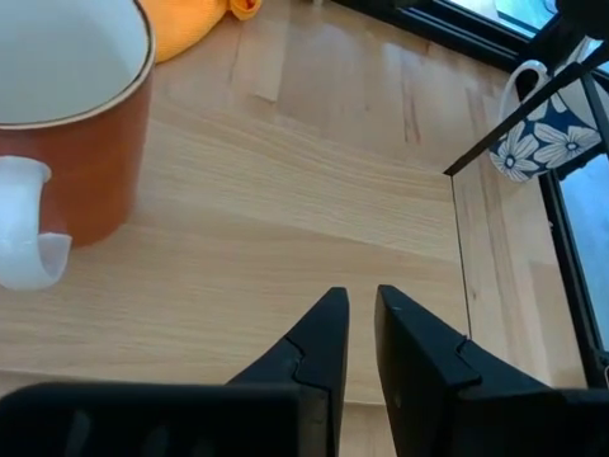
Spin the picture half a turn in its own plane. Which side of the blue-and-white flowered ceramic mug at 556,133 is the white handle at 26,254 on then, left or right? right
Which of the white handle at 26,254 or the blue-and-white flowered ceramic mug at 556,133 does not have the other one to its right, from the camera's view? the blue-and-white flowered ceramic mug
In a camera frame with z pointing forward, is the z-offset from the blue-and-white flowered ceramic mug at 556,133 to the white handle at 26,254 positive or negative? negative
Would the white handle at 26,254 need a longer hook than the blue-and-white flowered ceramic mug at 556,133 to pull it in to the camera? no
